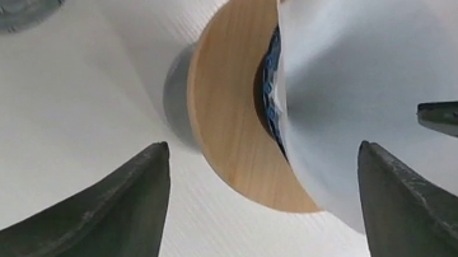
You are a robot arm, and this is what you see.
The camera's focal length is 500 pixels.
**Question:** In the approach direction, what's the distance between the fingertips and the white paper coffee filter?
**Answer:** 73 mm

**Question:** Tell me if the tool tip is pointed at the white paper coffee filter with no more than 30 mm of miss.
**Answer:** no

